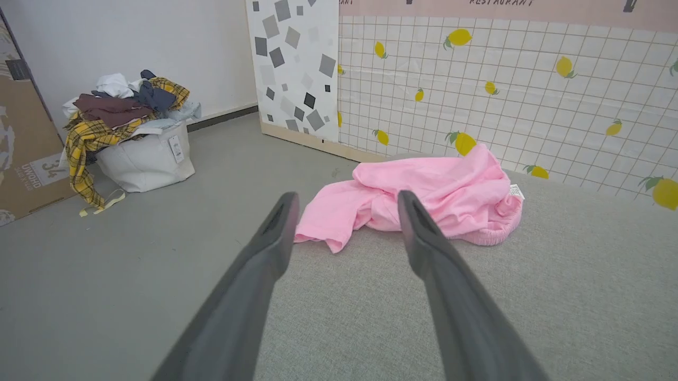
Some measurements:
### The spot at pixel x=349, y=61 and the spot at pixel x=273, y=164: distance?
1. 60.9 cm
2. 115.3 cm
1.

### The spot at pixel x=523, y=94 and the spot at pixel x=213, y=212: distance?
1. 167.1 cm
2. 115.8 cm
2.

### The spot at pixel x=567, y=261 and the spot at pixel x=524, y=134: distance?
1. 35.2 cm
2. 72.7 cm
2.

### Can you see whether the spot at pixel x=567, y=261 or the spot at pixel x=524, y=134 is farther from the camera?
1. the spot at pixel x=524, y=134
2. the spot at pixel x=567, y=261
1.

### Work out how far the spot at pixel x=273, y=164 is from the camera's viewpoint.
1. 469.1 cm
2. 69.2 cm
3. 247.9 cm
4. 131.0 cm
4.

